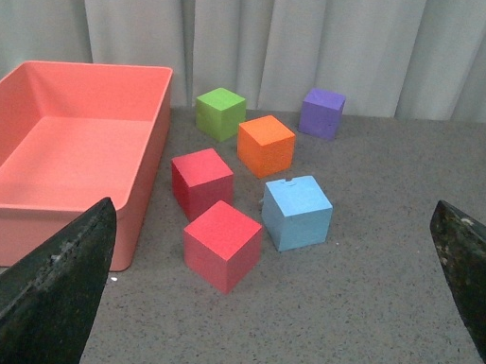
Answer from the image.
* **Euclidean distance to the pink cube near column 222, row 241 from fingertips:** 28.7 cm
